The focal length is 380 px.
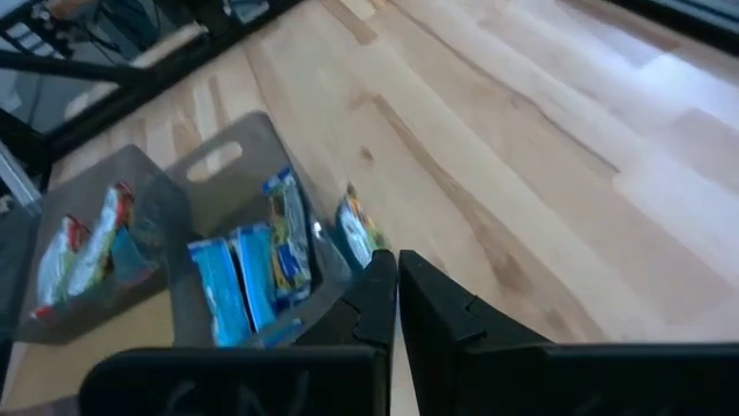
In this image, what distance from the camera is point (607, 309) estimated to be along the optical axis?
0.230 metres

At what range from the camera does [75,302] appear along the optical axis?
345mm

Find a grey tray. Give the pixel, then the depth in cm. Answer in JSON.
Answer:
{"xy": [237, 173], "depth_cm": 36.6}

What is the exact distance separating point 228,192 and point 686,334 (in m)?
0.368

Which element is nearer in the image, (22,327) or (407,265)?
(407,265)

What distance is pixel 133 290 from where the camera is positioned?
0.360 metres

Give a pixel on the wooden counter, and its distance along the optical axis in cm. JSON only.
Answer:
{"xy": [554, 150], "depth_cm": 29.9}

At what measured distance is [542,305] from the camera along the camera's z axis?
0.802 feet

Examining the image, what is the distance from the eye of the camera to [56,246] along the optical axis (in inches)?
15.33

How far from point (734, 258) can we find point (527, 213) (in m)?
0.117

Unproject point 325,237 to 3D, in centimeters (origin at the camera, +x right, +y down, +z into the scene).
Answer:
(-3.5, 2.6, 31.5)

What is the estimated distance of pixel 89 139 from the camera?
615 millimetres

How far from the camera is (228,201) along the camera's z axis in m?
0.380

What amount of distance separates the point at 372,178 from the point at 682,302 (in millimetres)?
240

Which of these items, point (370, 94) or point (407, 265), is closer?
point (407, 265)

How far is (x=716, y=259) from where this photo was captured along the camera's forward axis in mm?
222

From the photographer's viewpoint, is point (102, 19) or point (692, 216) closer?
point (692, 216)

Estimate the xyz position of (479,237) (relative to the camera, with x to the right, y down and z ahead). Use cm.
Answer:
(8.5, 2.4, 28.4)

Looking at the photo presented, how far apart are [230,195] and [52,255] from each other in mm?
196
